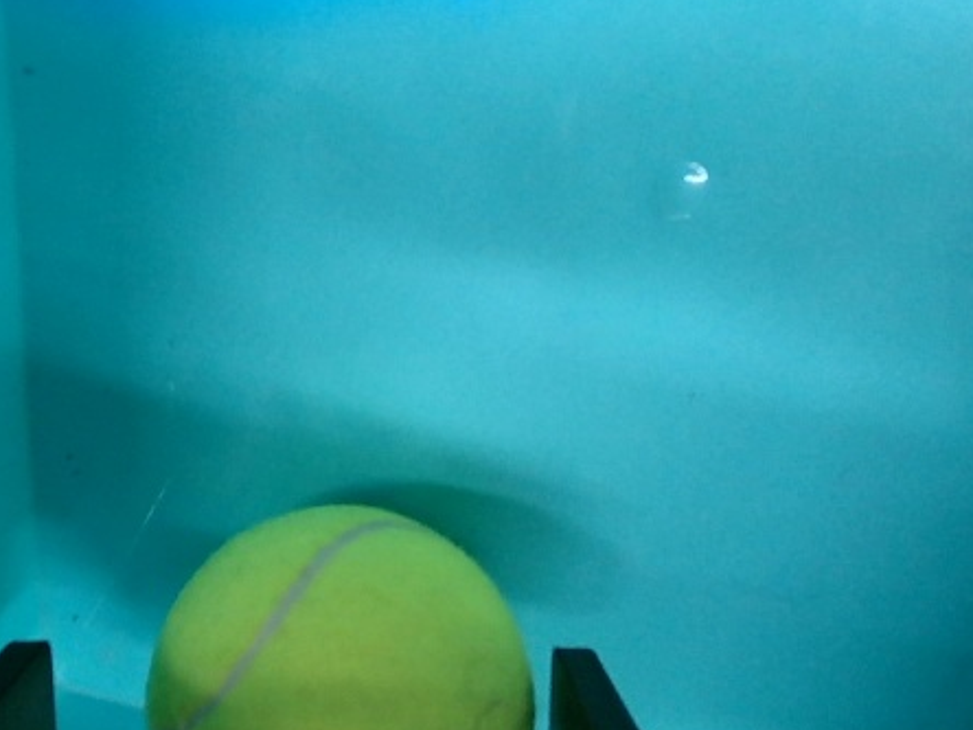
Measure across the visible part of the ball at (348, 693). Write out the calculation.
Physical span ≈ 6.6 cm
Opposite edges: (147, 693), (531, 693)
Span in pixels = 531 - 147 = 384 px
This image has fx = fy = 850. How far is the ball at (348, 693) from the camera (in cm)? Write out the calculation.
Distance = focal length * physical span / span in pixels = 850 * 6.6 / 384 = 14.6 cm
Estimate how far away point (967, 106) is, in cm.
12.4
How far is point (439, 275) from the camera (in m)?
0.148
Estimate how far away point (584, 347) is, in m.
0.150
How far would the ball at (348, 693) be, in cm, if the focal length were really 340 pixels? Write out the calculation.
Distance = focal length * physical span / span in pixels = 340 * 6.6 / 384 = 5.8 cm
